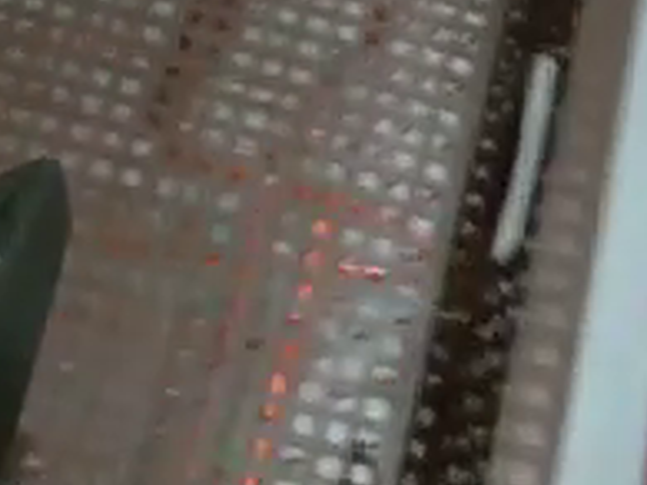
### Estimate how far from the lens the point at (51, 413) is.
Around 36.0 centimetres

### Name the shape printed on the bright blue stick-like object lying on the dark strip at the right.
The stick-like object on the dark strip is white, not bright blue, and no printed shape can be seen on it.

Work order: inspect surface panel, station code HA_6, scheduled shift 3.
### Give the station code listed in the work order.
The station code listed is HA_6.

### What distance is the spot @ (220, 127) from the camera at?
Around 40.1 centimetres

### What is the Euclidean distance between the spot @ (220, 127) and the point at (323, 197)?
Around 4.6 centimetres

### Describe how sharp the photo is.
The photo is blurry and low in detail.

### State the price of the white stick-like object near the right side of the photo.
The photo doesn't show what the white stick-like object costs, so I can't tell.

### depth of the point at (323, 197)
Around 39.6 centimetres

